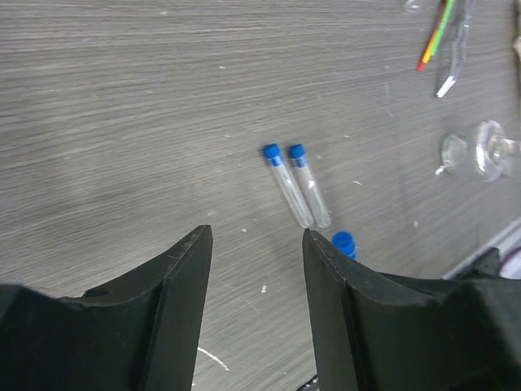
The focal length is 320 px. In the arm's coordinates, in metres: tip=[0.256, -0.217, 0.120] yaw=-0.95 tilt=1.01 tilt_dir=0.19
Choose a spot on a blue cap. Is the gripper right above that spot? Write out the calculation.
Blue cap: pixel (343, 239)
Going straight down, the gripper lands at: (178, 218)
Error right in the image ≈ 0.062 m
Error up in the image ≈ -0.008 m
Image right, in the arm's axes = (cos(yaw), sin(yaw)) = (cos(-0.95), sin(-0.95)) = (0.582, -0.813)
Image up, in the arm's axes = (-sin(yaw), cos(yaw)) = (0.813, 0.582)
Move = error right * image right + error up * image up = 0.062 * (0.582, -0.813) + (-0.008) * (0.813, 0.582) = (0.030, -0.055) m
Target = tip + move = (0.256, -0.217) + (0.030, -0.055) = (0.286, -0.272) m
Distance to move = sqrt(0.030^2 + (-0.055)^2) = 0.063 m
Lined up (within 0.02 m)? 0.063 >= 0.02, so no
